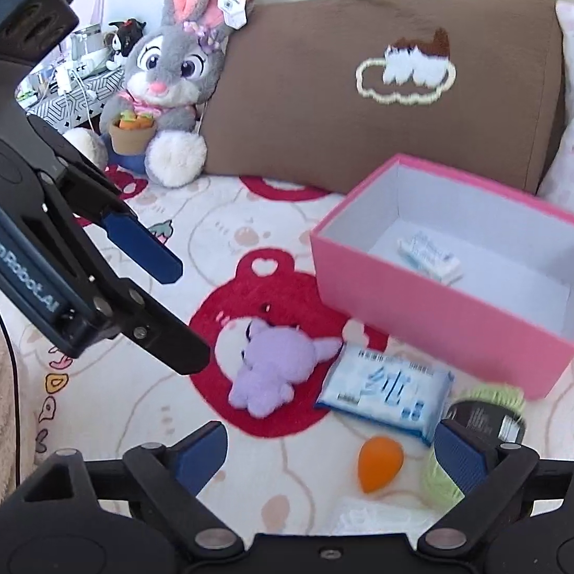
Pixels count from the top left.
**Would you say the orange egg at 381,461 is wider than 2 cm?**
yes

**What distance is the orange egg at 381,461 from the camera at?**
32.3 cm, roughly.

